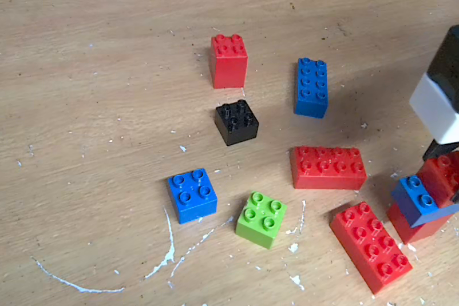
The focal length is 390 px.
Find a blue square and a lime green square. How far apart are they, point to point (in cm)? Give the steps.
Blue square: at (189, 186), depth ≈ 30.8 cm
Lime green square: at (261, 217), depth ≈ 30.4 cm
Difference in the image plane ≈ 6.2 cm
Depth difference = 30.8 − 30.4 = 0.4 cm
Straight-line distance = √(difference in the image plane² + depth difference²) = √(6.2² + 0.4²) = 6.2 cm
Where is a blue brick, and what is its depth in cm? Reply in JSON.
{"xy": [311, 105], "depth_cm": 38.9}
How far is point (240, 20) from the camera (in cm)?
47.2
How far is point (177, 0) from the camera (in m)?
0.48
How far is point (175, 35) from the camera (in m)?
0.44
